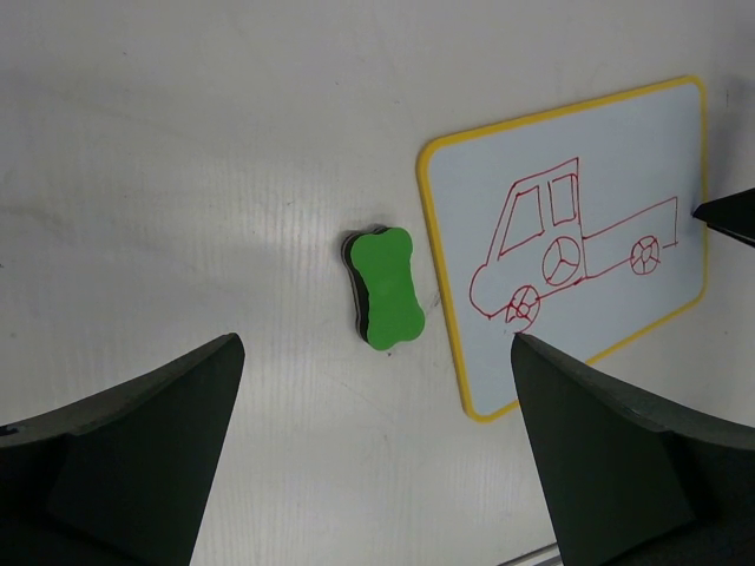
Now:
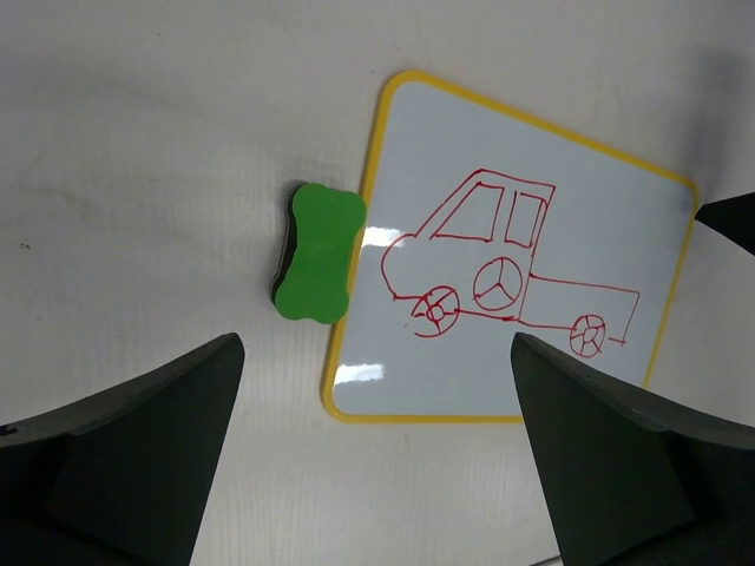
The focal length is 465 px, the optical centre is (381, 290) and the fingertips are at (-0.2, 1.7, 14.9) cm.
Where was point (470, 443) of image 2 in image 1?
[450, 442]
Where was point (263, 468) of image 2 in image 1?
[245, 475]
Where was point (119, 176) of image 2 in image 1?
[91, 193]
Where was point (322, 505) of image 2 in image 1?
[305, 508]
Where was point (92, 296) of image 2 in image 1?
[67, 311]
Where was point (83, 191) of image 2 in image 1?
[54, 209]
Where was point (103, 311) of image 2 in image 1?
[78, 325]
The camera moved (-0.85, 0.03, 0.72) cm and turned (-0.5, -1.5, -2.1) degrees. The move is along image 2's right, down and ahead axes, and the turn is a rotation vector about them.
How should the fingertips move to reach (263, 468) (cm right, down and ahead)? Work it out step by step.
Same point in image 1: (245, 475)
Lens distortion: small
Corrected for the turn = (245, 475) rotated by (0.5, 1.5, 2.1) degrees = (252, 464)
Parallax in x = 252 - 263 = -11 px
Pixels from centre = 252 - 381 = -129 px
Depth = (focal length * move right - pixels from centre * move ahead) / parallax = (465 * (-0.85) - (-129) * 0.72) / (-11) = (-395.25 - (-92.88)) / (-11) = -302.37 / (-11) = 27.5 cm
Right of the camera = (x - centre x) * depth / focal length = (263 - 381) * 27.5 / 465 = -7.0 cm
Down from the camera = (y - centre y) * depth / focal length = (468 - 290) * 27.5 / 465 = 10.5 cm
Offset = (right, down, depth) - fingertips = (-7.0, 10.5, 27.5) - (-0.2, 1.7, 14.9) = (-6.8, 8.8, 12.6) cm
If I closed now, would that point be between the fingertips? no
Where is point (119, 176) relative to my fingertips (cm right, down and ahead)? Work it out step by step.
Same point in image 1: (91, 193)
Lens distortion: small
Corrected for the turn = (91, 193) rotated by (0.5, 1.5, 2.1) degrees = (111, 180)
Parallax in x = 111 - 119 = -8 px, too small to triangulate
Depth ≈ 21.9 cm
Right of the camera ≈ -12.5 cm
Down from the camera ≈ -5.5 cm
Offset = (right, down, depth) - fingertips = (-12.5, -5.5, 21.9) - (-0.2, 1.7, 14.9) = (-12.3, -7.2, 7.0) cm
If I closed now, would that point be between the fingertips? no
